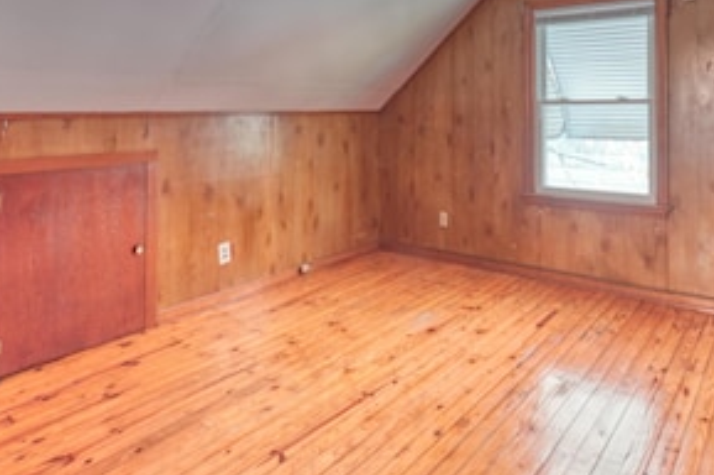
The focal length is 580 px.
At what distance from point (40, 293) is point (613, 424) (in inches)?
108

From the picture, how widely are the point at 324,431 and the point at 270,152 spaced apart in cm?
228

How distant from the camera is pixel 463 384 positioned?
2.78 meters

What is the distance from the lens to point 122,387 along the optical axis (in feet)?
9.74

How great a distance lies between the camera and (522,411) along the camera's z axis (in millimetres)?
2514

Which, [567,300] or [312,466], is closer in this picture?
[312,466]

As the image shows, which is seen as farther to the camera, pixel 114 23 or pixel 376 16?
pixel 376 16

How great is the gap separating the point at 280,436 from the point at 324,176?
2525 mm

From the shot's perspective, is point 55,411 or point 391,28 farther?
point 391,28

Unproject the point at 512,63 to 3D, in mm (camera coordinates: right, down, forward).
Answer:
(1171, -1300, 4048)

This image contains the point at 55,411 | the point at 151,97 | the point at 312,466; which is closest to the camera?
the point at 312,466

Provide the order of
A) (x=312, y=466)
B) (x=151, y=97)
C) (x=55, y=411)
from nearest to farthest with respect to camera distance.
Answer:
(x=312, y=466) → (x=55, y=411) → (x=151, y=97)

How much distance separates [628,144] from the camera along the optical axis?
3.72 metres

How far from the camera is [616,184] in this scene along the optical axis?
3.81 meters

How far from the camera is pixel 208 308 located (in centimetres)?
395

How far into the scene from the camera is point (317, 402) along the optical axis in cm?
270

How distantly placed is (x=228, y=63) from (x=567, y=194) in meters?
2.44

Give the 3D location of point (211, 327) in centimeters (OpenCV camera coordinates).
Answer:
(-80, 48, 366)

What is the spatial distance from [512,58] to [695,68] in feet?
4.17

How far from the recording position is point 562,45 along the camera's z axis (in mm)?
3859

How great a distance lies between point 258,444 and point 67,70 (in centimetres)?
185

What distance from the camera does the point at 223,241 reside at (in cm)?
403

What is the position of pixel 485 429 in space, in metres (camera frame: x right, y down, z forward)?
(0.53, 0.73, 2.41)
